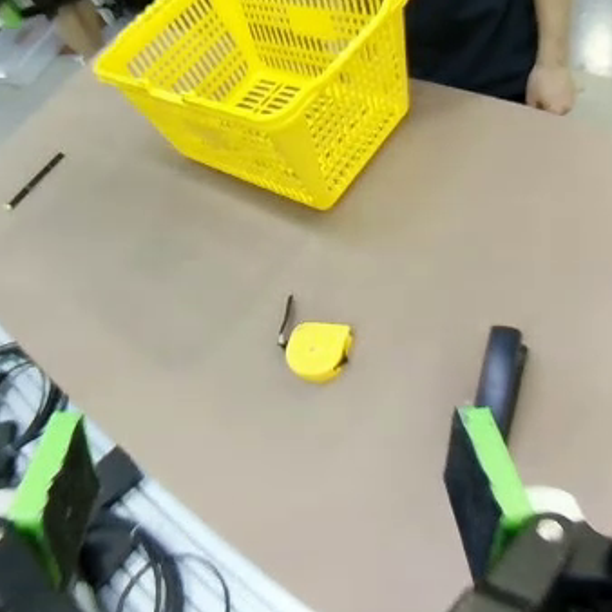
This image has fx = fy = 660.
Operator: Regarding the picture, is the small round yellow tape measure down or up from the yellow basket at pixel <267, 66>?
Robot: down
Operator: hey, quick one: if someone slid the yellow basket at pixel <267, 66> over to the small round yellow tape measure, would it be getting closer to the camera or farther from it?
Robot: closer
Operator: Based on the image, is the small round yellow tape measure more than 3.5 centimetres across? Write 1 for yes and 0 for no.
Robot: 1
